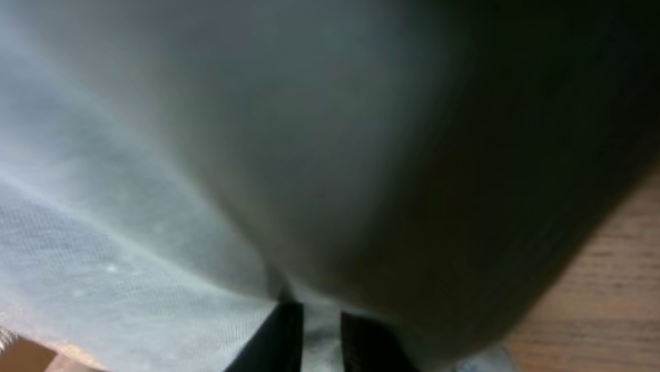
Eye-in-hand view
- Now find how far pixel (572, 265) is from pixel (218, 310).
[1] 0.244 meters
[2] 0.144 meters
[3] 0.415 meters
[4] 0.085 meters
- 4
- How far away does pixel (572, 265) sit from the point where this was shot?
[1] 0.176 meters
[2] 0.067 meters
[3] 0.108 meters
[4] 0.284 meters
- 2
- please estimate depth for pixel (245, 46)
[1] 0.053 meters
[2] 0.026 meters
- 1
- Estimate depth: pixel (218, 310).
[1] 0.100 meters
[2] 0.061 meters
[3] 0.037 meters
[4] 0.023 meters
- 1
